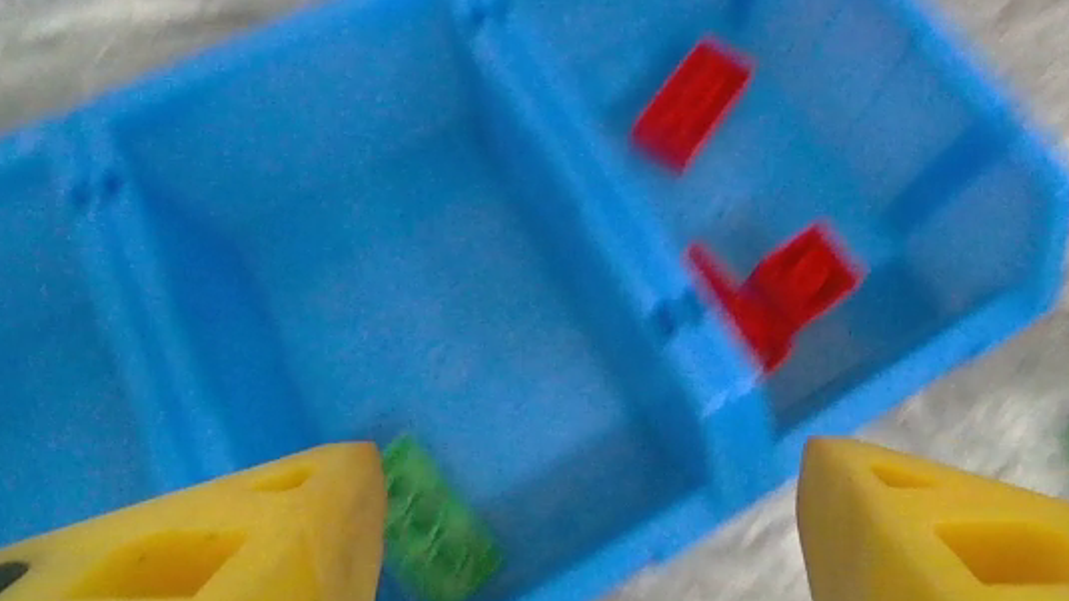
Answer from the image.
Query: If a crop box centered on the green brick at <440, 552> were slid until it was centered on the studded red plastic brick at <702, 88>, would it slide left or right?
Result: right
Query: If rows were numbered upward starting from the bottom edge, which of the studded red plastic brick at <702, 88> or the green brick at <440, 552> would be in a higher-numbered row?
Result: the studded red plastic brick
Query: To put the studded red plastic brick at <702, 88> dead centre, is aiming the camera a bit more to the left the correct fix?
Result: no
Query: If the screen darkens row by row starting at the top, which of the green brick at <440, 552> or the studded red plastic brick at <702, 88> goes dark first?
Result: the studded red plastic brick
